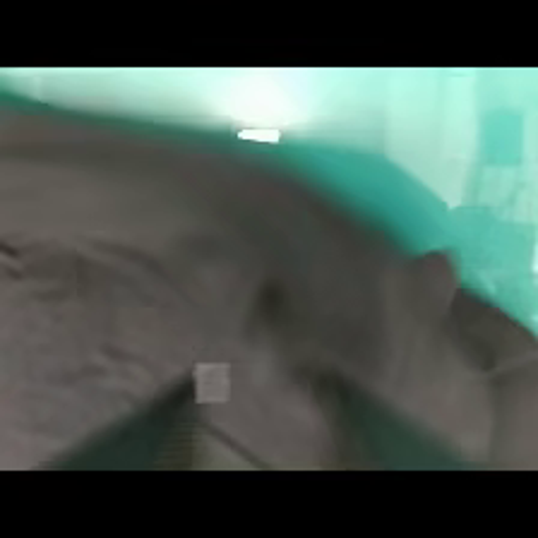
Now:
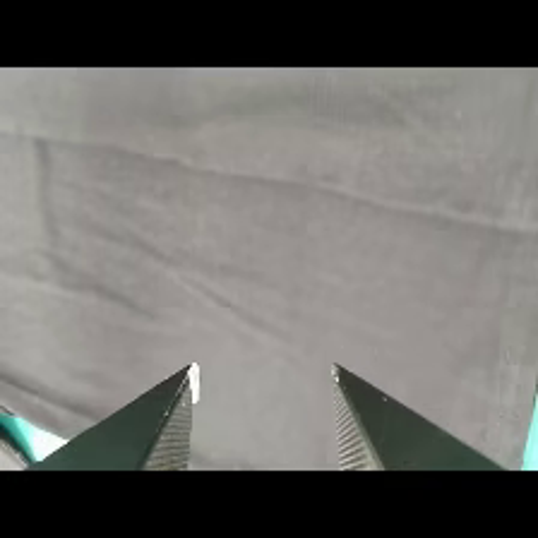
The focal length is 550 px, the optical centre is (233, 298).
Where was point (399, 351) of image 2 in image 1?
out of view
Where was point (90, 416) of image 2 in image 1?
out of view
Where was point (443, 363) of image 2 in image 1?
out of view
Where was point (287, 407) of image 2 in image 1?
out of view
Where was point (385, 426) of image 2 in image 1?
on the gripper
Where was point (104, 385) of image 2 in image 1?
out of view
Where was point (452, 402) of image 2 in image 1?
out of view
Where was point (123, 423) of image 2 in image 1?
on the gripper
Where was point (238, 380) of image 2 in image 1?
out of view
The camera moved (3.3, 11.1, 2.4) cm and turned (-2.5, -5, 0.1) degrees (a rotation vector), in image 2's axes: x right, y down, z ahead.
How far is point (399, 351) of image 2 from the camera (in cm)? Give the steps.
In image 1: out of view, so can't triangulate
Depth by eye: about 32.7 cm
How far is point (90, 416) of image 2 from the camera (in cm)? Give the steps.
In image 1: out of view, so can't triangulate
Depth by eye: about 47.1 cm
